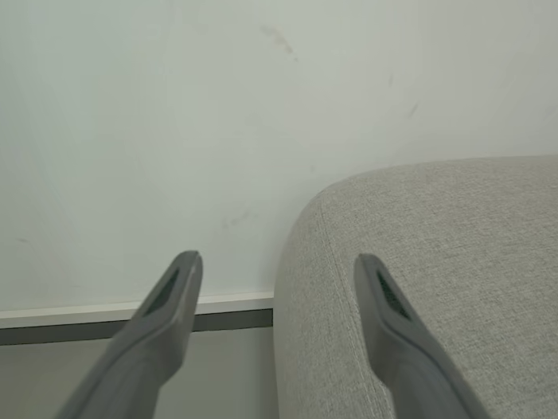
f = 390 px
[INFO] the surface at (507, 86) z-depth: 0.468 metres
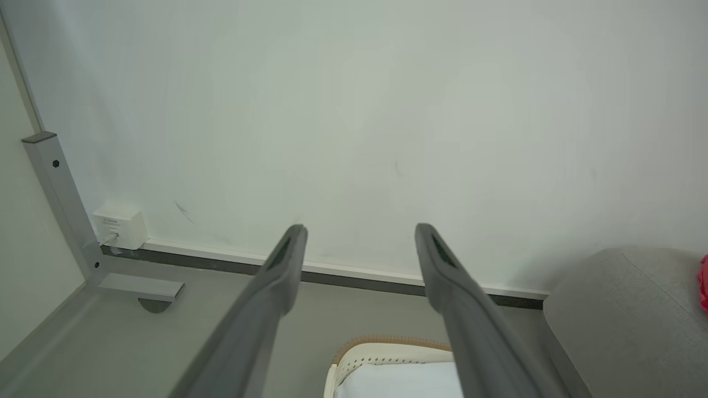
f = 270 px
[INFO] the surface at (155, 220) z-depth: 0.646 metres
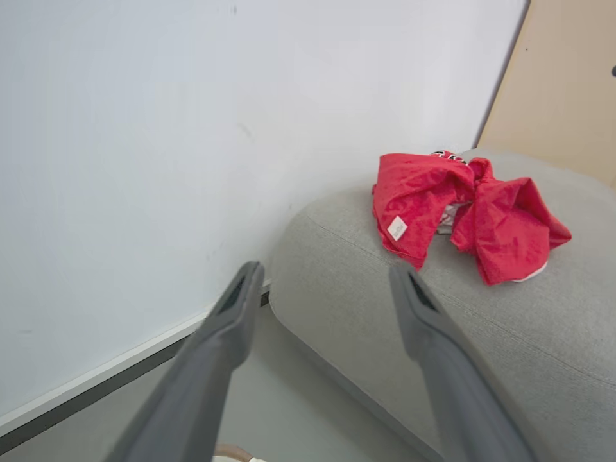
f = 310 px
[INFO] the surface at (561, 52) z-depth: 1.169 metres
